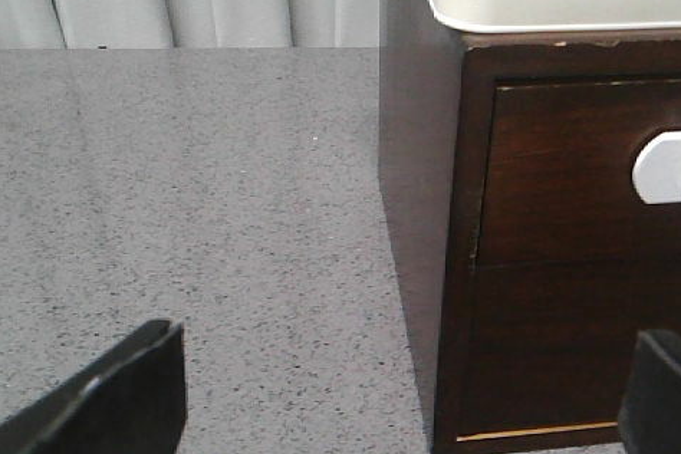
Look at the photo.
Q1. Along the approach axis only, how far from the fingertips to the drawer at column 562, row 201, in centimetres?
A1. 15.0 cm forward.

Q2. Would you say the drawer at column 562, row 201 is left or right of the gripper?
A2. From what I can see, right.

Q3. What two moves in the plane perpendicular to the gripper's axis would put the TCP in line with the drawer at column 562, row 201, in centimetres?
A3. The gripper should go 6.0 cm right and 3.2 cm down.

